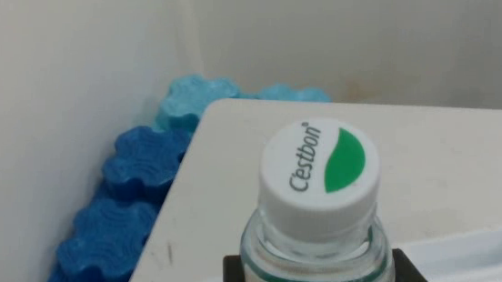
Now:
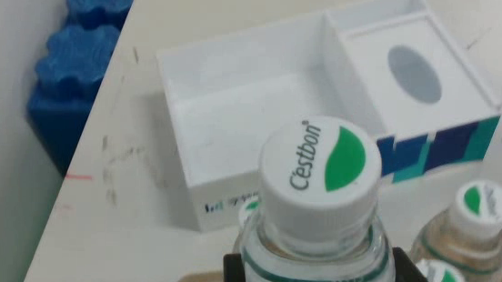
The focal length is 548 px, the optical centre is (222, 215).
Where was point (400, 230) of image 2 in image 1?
out of view
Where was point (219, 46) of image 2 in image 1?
hidden
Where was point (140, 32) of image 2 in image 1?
[178, 222]
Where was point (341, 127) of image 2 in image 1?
moved
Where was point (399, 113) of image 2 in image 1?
out of view
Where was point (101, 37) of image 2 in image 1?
[135, 219]
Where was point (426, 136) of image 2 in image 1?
out of view
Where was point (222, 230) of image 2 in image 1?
out of view
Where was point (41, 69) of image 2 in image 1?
[63, 253]
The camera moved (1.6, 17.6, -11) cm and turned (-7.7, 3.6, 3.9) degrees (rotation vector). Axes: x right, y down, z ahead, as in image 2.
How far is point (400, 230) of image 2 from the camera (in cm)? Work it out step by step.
Same point in image 1: out of view, so can't triangulate
Depth ≈ 54.1 cm
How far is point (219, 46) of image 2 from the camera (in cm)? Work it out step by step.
Same point in image 1: hidden, so can't triangulate
Depth ≈ 61.1 cm
